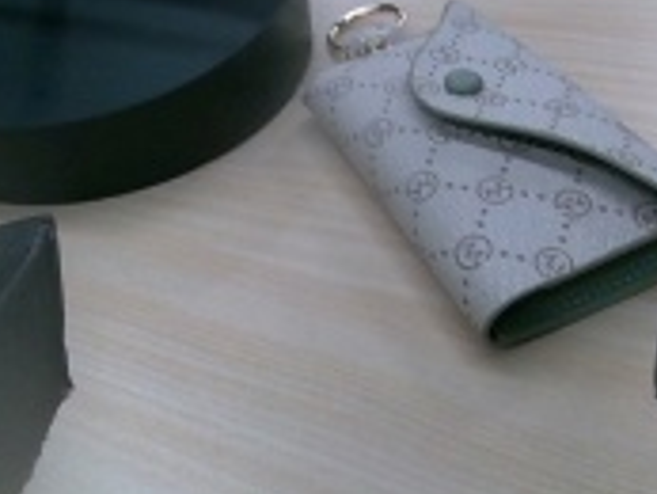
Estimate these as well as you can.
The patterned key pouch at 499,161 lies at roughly 21 cm from the camera.
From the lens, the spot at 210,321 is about 21 cm away.
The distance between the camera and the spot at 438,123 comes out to 22 cm.
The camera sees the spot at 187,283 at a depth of 22 cm.
